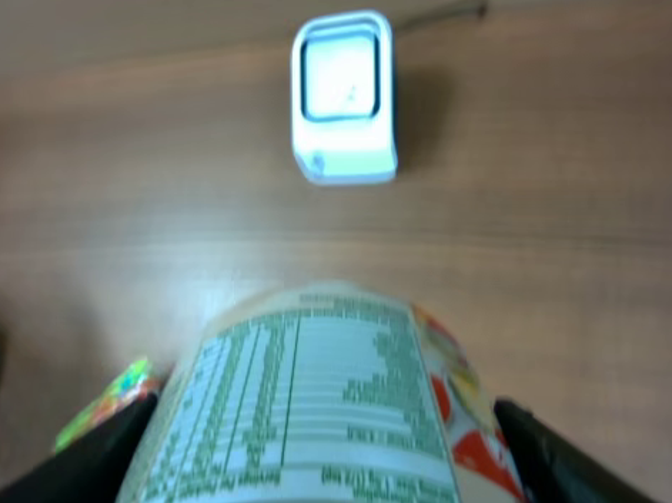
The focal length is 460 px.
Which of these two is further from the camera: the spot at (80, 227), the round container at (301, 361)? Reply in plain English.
Seen from the camera, of the spot at (80, 227) and the round container at (301, 361) the further one is the spot at (80, 227).

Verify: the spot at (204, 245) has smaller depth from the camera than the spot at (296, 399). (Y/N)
N

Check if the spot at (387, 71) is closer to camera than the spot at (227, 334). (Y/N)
N

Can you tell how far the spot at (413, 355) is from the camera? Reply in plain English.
In camera coordinates, the spot at (413, 355) has a depth of 0.077 metres.

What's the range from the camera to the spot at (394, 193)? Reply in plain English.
The spot at (394, 193) sits 0.440 metres from the camera.

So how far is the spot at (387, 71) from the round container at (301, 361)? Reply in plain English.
The estimated distance from the round container at (301, 361) to the spot at (387, 71) is 0.364 metres.

